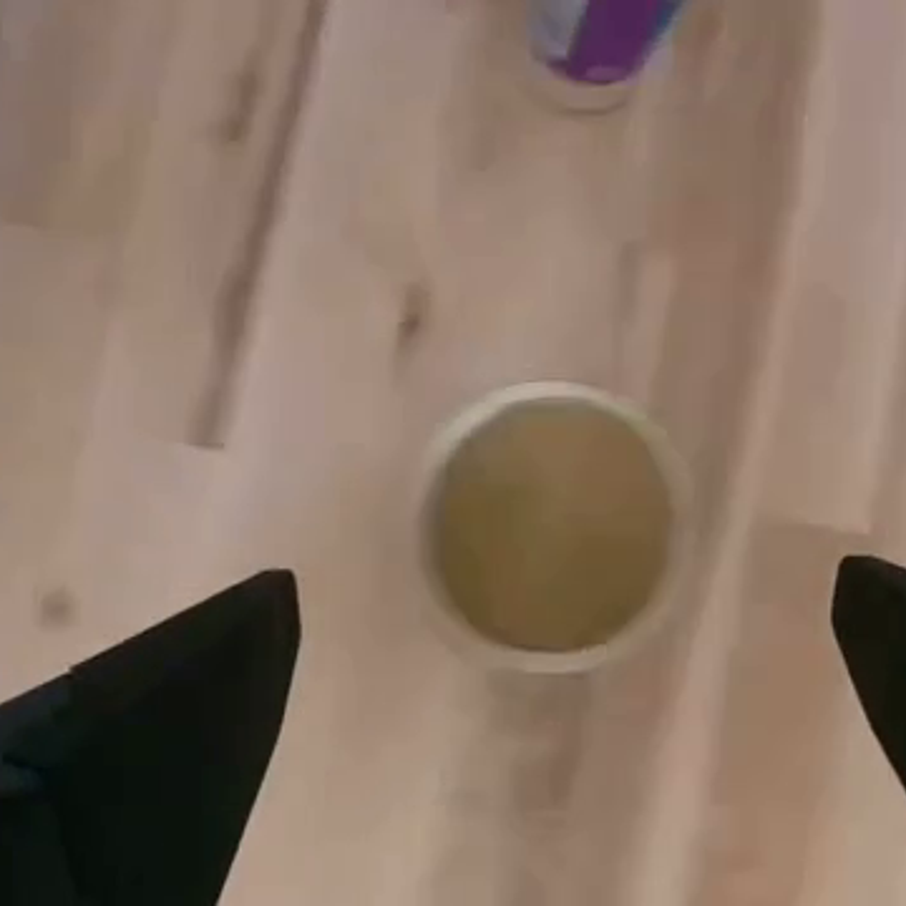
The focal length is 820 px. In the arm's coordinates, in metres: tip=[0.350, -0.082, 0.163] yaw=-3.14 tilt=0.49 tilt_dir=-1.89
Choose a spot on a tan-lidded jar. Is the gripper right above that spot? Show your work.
Tan-lidded jar: at (549, 524)
Spot straight below the gripper: (502, 587)
Error right in the picture ≈ 0.010 m
Error up in the picture ≈ 0.012 m
Picture right, in the arm's axes = (cos(yaw), sin(yaw)) = (cos(-3.14), sin(-3.14)) = (-1.000, -0.002)
Picture up, in the arm's axes = (-sin(yaw), cos(yaw)) = (0.002, -1.000)
Move = error right * picture right + error up * picture up = 0.010 * (-1.000, -0.002) + 0.012 * (0.002, -1.000) = (-0.010, -0.012) m
Goal = tip + move = (0.350, -0.082) + (-0.010, -0.012) = (0.340, -0.094) m
Length of the move = sqrt((-0.010)^2 + (-0.012)^2) = 0.016 m
Lined up (within 0.02 m)? 0.016 < 0.02, so yes
